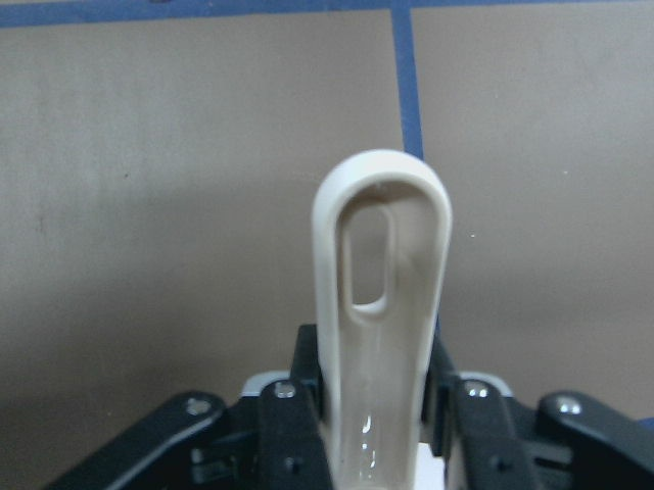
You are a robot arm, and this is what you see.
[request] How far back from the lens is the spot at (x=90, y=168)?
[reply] ~0.214 meters.
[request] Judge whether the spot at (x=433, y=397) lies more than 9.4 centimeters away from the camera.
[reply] Yes.
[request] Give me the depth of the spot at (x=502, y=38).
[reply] ~0.242 meters.
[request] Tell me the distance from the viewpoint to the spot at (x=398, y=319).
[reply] ~0.144 meters.
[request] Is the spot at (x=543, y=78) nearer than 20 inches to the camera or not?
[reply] Yes.
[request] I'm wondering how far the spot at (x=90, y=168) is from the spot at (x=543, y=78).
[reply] ~0.228 meters.
